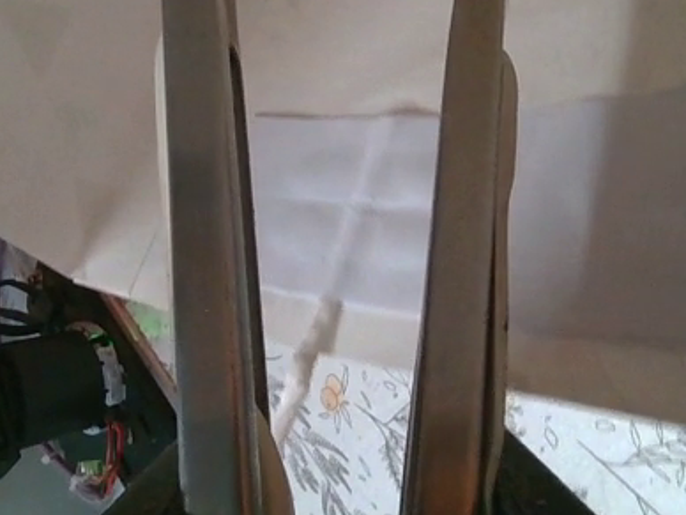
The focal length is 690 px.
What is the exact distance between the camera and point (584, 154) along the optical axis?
222 millimetres

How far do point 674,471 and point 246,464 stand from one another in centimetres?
18.8

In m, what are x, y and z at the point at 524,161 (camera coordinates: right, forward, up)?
(0.061, 0.234, 0.033)

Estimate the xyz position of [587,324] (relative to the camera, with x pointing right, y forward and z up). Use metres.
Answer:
(0.080, 0.228, -0.022)

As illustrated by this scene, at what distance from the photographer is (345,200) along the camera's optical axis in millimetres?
285

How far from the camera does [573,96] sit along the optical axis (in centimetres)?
22.3

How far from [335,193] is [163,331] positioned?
0.569ft

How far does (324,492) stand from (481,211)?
268 millimetres

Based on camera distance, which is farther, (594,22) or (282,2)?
(282,2)

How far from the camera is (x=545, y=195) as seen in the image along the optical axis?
0.230 meters

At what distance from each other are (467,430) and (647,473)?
175 millimetres

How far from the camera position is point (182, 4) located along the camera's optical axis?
9.0 centimetres

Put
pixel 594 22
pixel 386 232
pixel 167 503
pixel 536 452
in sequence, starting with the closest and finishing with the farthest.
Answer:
pixel 167 503 < pixel 594 22 < pixel 536 452 < pixel 386 232

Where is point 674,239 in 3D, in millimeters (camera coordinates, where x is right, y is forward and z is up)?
(99, 206, 5)

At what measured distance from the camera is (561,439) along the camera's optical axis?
0.796 ft

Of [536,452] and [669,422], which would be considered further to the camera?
[536,452]

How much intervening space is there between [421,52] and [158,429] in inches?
10.53

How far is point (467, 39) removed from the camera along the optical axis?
0.096 m

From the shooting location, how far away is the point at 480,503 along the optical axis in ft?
0.251

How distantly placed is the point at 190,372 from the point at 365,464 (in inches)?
9.58

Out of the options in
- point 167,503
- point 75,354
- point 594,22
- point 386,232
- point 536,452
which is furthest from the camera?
point 75,354

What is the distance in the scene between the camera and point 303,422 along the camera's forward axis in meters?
0.332

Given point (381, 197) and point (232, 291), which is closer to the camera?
point (232, 291)
